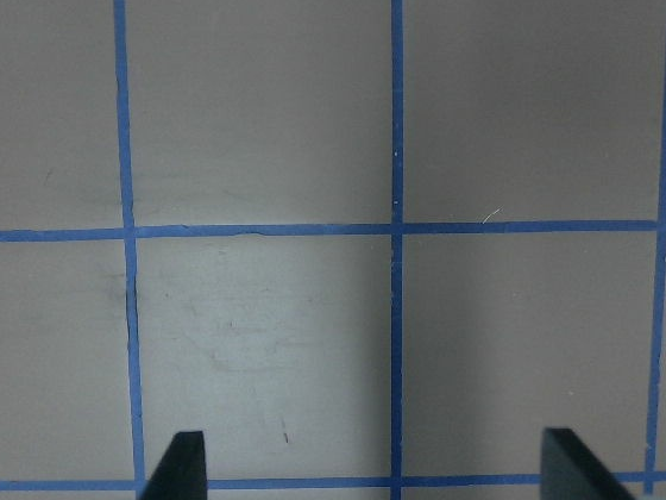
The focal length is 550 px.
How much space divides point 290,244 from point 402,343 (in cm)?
13.7

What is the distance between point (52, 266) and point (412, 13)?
1.277ft

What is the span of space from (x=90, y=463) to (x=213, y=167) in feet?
0.983

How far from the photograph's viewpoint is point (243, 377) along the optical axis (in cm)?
50.8

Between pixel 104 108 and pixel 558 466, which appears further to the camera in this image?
pixel 104 108

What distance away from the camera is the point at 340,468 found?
0.519m

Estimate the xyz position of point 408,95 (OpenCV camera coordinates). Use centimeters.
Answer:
(6.6, -13.5, 48.2)

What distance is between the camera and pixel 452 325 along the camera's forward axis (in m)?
0.506

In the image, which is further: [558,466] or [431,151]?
[431,151]

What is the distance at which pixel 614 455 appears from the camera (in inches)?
20.52

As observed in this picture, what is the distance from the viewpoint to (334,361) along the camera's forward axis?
508 mm

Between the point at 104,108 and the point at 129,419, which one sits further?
the point at 129,419

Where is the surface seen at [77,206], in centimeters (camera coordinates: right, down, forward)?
(-22.8, -3.9, 48.8)

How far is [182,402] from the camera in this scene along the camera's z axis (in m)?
0.510

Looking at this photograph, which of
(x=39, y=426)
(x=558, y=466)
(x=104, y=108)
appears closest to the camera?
(x=558, y=466)

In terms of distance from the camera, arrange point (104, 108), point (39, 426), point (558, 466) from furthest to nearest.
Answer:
point (39, 426) → point (104, 108) → point (558, 466)

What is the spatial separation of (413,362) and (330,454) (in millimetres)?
116

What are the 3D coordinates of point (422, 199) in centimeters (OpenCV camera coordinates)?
(8.0, -4.5, 49.2)

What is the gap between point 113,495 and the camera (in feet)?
1.701

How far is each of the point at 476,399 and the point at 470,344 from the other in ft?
0.172

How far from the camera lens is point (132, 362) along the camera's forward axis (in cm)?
50.5

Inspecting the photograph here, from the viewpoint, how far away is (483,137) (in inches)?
19.18

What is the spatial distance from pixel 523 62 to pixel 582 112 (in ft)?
0.224
